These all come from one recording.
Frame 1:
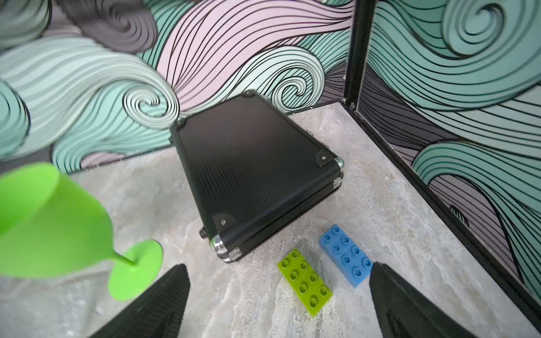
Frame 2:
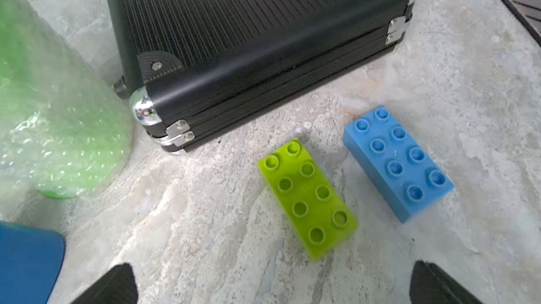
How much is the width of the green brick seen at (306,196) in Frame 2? Maybe 31 mm.
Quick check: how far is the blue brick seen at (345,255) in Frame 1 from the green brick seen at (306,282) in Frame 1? ~58 mm
